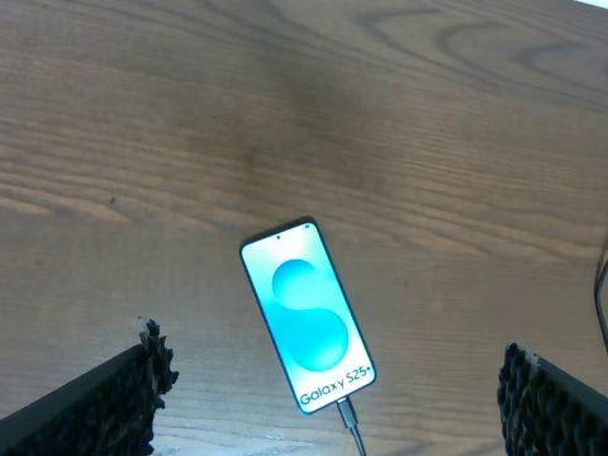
jaw tip to the smartphone seen at column 314, row 331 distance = 28 centimeters
